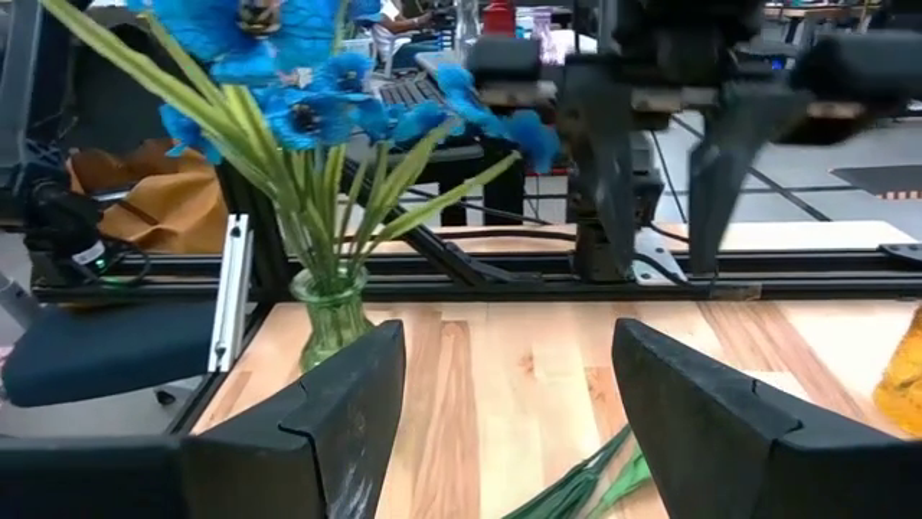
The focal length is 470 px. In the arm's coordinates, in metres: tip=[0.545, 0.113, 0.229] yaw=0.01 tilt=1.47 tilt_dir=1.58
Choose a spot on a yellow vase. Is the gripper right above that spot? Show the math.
Yellow vase: pixel (898, 391)
Spot straight below the gripper: below the image
Gap right in the image ≈ 0.304 m
Gap up in the image ≈ 0.177 m
Image right, in the arm's axes = (cos(yaw), sin(yaw)) = (cos(0.01), sin(0.01)) = (1.000, 0.010)
Image up, in the arm's axes = (-sin(yaw), cos(yaw)) = (-0.010, 1.000)
Move = gap right × image right + gap up × image up = 0.304 × (1.000, 0.010) + 0.177 × (-0.010, 1.000) = (0.302, 0.180) m
Goal = tip + move = (0.545, 0.113) + (0.302, 0.180) = (0.847, 0.293) m
Distance to move = √(0.302² + 0.180²) = 0.352 m
Lined up (within 0.02 m)? 0.352 ≥ 0.02, so no
